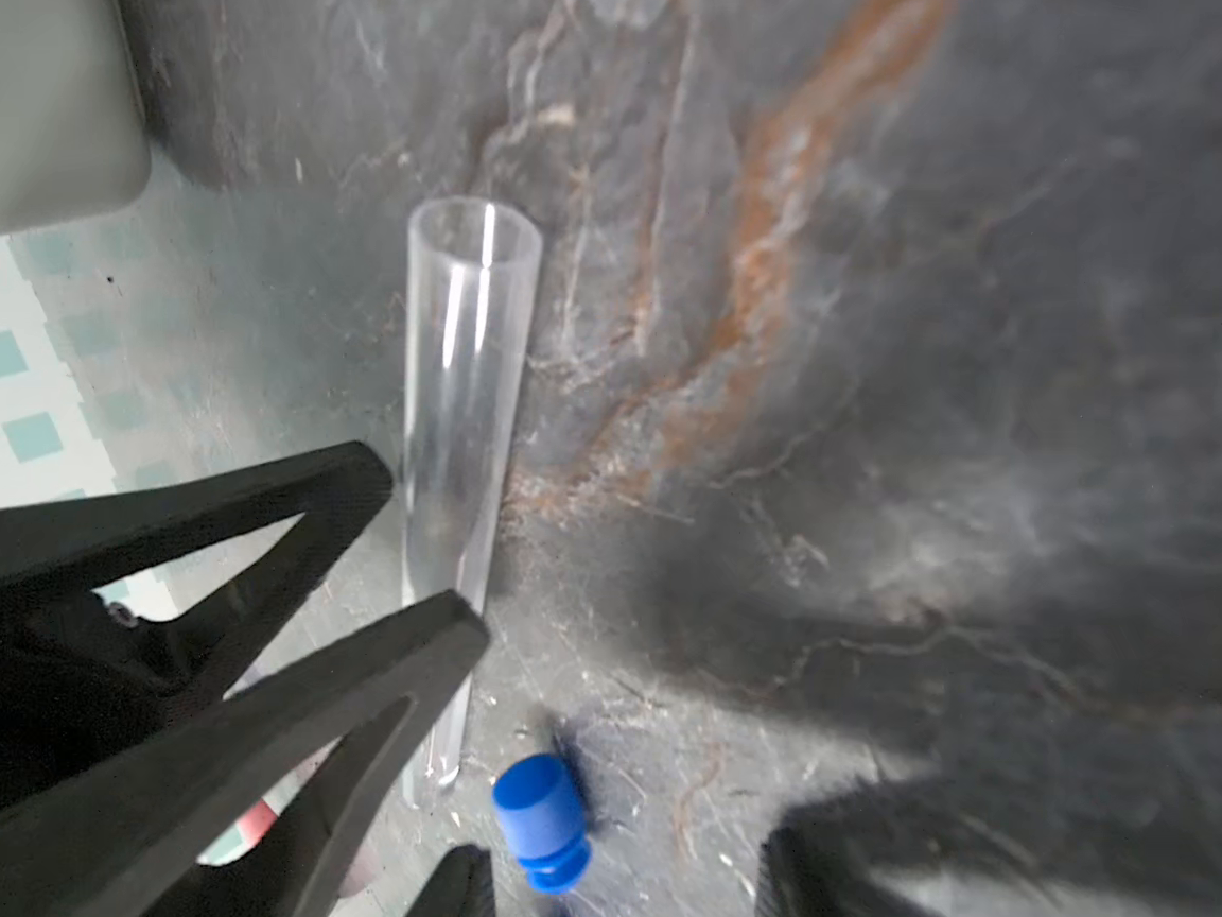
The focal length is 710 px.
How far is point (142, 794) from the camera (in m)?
0.093
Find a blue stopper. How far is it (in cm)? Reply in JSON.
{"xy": [540, 809], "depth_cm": 12.6}
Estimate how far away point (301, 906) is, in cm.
12.3
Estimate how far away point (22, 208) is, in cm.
16.2
